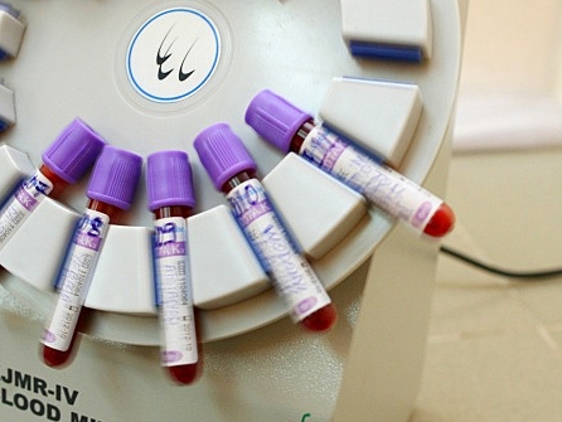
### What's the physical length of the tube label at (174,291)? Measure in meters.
0.048m.

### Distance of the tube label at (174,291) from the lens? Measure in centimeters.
32.5cm.

